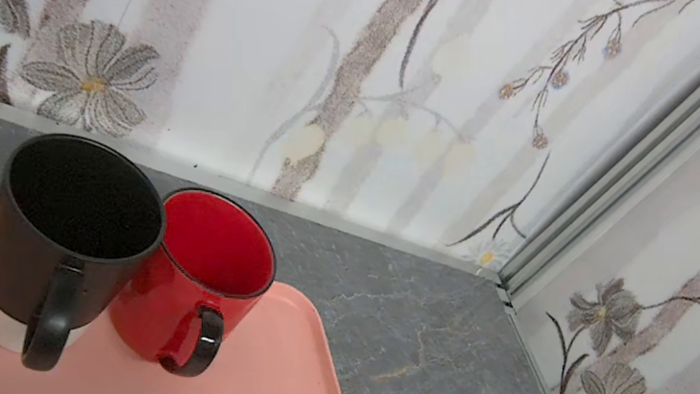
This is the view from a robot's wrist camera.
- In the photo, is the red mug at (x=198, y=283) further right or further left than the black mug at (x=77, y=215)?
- right
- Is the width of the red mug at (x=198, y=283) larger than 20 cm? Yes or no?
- no
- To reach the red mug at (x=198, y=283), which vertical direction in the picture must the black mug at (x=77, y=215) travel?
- down
